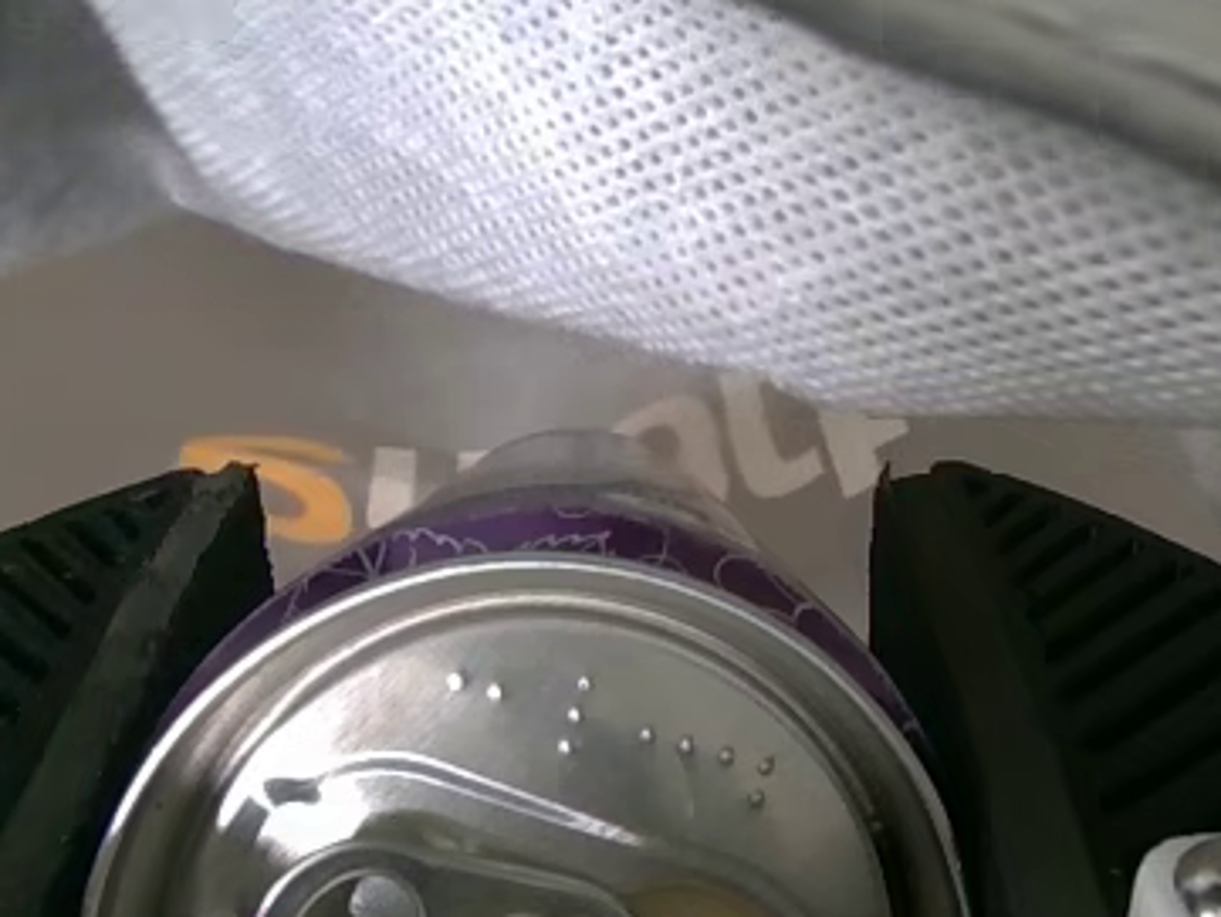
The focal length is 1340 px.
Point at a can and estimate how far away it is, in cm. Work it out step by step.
Location: (525, 895)
Opposite edges: (109, 832), (948, 832)
Span in the image = 948 - 109 = 839 px
Real span: about 5.0 cm
Depth = focal length * real span / span in the image = 1340 * 5.0 / 839 = 8.0 cm
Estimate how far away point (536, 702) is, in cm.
8.2
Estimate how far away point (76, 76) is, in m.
0.10
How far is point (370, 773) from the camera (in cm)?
8.1
